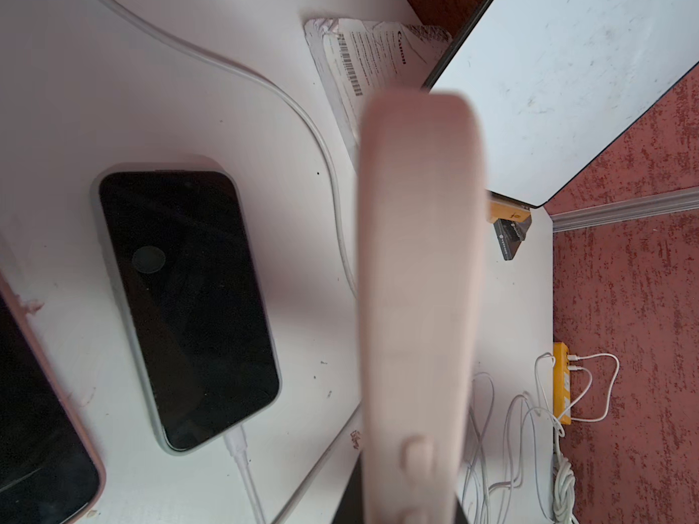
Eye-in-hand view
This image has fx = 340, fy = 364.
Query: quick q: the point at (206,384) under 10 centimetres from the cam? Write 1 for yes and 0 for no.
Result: 0
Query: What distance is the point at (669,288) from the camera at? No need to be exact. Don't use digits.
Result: Sixty-two centimetres
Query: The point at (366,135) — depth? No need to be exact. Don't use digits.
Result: Four centimetres
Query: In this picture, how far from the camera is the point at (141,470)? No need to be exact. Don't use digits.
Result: Twenty centimetres
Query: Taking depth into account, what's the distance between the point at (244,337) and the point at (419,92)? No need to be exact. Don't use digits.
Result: Twenty-one centimetres
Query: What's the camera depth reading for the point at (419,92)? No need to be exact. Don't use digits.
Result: Four centimetres
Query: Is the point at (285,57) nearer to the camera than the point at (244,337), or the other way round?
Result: The point at (244,337)
